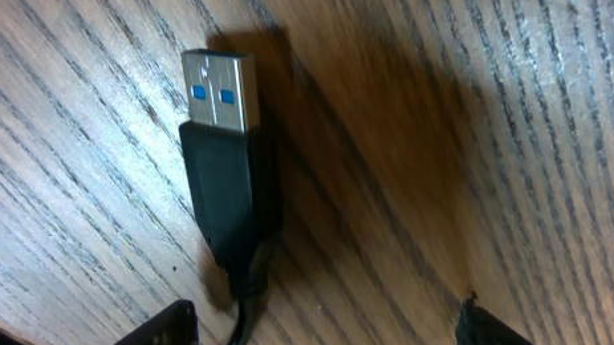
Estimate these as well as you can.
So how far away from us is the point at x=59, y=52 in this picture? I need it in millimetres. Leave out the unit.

79

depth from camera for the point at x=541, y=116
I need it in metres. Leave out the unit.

0.072

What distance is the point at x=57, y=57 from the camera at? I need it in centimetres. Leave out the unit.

8.0

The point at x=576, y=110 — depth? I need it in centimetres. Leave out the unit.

7.1

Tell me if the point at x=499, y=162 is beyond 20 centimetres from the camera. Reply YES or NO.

NO

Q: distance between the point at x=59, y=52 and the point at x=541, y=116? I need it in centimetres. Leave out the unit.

8.6

